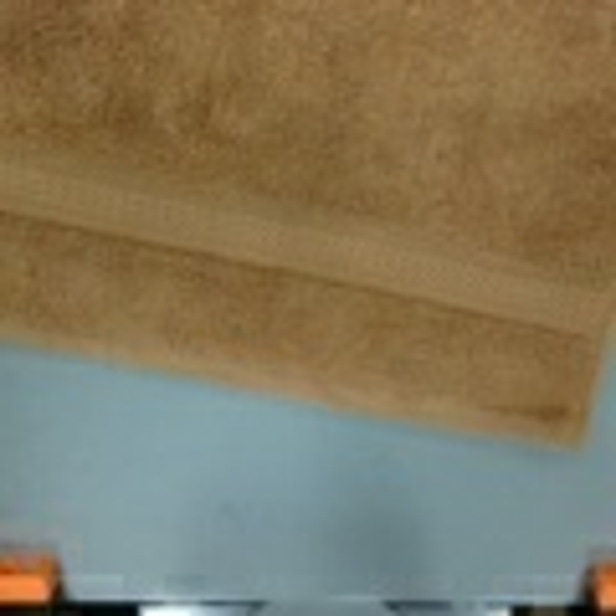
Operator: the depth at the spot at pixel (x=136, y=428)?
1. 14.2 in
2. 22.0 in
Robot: 1
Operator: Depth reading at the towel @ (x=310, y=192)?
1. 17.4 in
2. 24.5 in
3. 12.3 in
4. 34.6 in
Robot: 3
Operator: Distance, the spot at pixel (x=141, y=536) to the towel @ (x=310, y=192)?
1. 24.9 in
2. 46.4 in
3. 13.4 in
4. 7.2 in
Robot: 4
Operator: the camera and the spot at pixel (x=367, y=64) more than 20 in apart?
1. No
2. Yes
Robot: 1
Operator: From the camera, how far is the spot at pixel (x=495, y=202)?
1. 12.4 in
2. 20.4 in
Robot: 1
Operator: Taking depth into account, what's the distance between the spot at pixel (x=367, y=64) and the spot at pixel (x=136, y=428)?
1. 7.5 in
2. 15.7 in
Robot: 1
